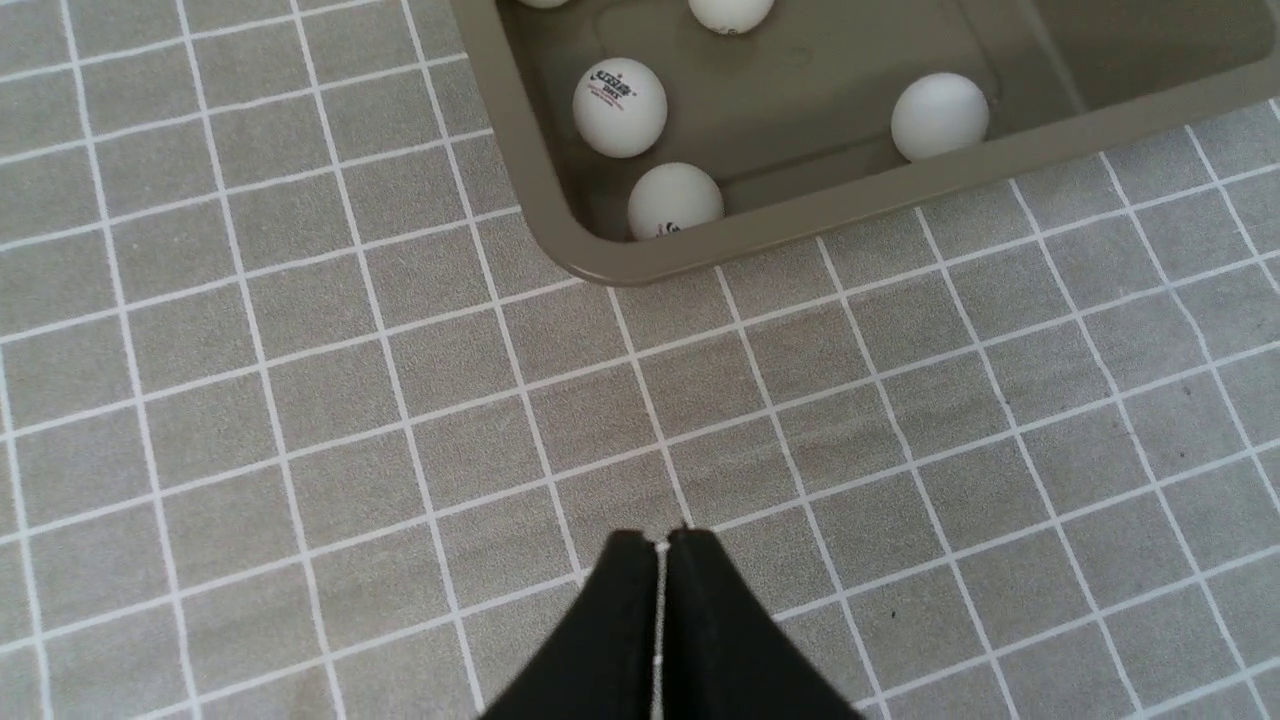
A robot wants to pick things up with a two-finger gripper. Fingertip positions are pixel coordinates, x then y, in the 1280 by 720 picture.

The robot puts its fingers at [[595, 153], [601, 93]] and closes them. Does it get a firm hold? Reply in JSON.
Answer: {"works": false, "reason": "too_narrow"}

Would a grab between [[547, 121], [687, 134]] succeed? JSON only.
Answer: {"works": true}

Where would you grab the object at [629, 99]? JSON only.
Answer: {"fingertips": [[549, 118], [685, 134]]}

